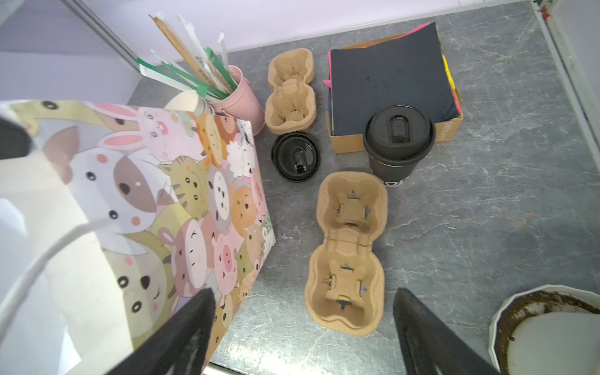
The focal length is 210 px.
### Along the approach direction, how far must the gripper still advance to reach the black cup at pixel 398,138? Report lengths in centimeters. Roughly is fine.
About 20 centimeters along the axis.

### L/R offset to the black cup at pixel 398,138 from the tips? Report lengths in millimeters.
Approximately 122 millimeters to the right.

